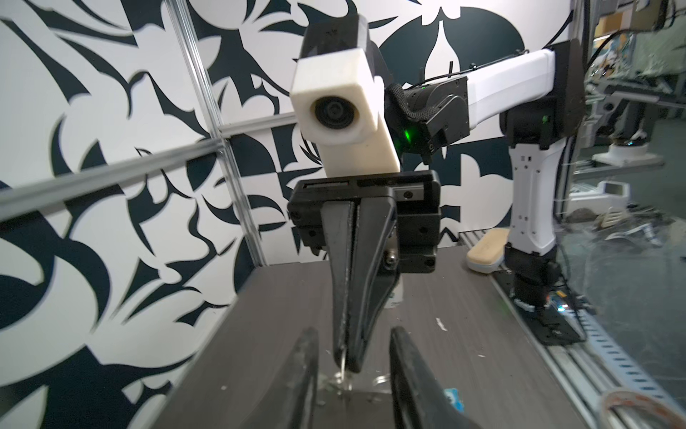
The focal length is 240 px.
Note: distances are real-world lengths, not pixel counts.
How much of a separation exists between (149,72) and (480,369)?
0.898 metres

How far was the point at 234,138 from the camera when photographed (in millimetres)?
760

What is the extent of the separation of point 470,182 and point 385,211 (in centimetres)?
72.2

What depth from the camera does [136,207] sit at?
19.50 inches

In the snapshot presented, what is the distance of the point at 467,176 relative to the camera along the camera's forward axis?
0.756 m

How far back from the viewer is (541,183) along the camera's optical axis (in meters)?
0.400

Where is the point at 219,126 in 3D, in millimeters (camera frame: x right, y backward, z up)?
(-407, -736, 227)

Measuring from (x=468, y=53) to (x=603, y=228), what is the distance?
0.610 m

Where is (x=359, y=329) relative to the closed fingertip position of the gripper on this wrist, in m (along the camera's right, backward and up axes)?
(0.005, -0.016, -0.003)

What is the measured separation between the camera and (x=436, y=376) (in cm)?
42.7

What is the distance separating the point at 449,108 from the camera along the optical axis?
234 mm

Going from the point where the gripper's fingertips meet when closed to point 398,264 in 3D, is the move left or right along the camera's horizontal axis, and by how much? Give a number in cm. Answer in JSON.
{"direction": "right", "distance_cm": 3.3}

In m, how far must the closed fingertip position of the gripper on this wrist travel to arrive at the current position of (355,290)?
0.026

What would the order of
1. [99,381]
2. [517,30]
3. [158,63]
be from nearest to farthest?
1. [99,381]
2. [158,63]
3. [517,30]

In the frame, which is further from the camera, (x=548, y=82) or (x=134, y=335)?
(x=134, y=335)

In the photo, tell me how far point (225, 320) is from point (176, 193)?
334mm

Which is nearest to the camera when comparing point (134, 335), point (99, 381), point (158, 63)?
point (99, 381)

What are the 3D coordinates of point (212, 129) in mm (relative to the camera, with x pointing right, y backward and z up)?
(-423, -726, 215)

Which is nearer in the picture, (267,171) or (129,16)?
(129,16)

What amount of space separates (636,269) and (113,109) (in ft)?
3.841

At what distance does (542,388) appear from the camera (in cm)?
38.3

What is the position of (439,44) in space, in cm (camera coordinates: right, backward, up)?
(23.3, -64.0, 40.0)

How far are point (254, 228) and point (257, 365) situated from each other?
0.453m

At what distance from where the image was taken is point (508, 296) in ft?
1.798

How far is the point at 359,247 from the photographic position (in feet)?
0.424

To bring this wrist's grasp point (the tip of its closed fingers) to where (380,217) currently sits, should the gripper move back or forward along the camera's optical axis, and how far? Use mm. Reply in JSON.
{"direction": "forward", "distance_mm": 42}

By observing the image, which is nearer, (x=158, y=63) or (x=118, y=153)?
(x=118, y=153)
